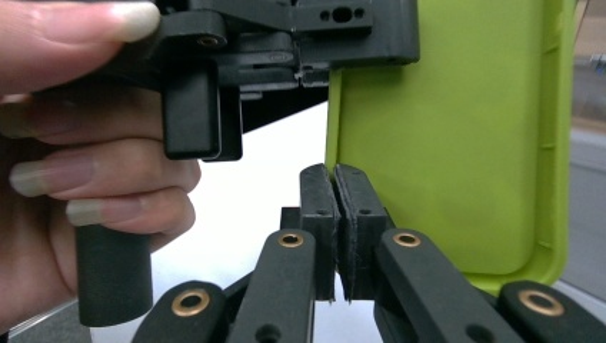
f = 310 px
[request] Check if the spot at pixel x=330, y=280 is closer to camera than the spot at pixel x=483, y=277. (Y/N)
[reply] Y
[request] Going by depth from the camera, is the spot at pixel x=205, y=37 the nearer one relative to the spot at pixel x=359, y=169? (Y/N)
[reply] Y
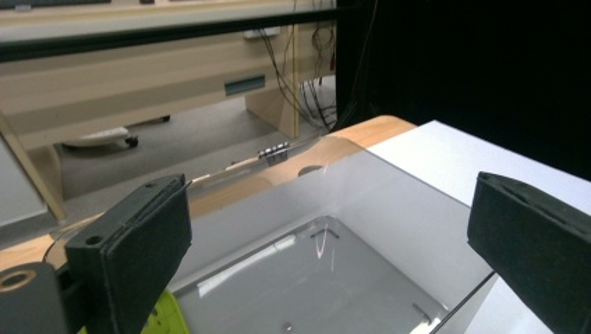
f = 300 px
[request] Check if the spot at pixel x=321, y=85 is closer to camera than the spot at pixel x=293, y=283. (Y/N)
[reply] N
[request] Going by depth from the camera, is the spot at pixel x=162, y=57 the nearer one relative to the spot at pixel x=533, y=92? (Y/N)
[reply] N
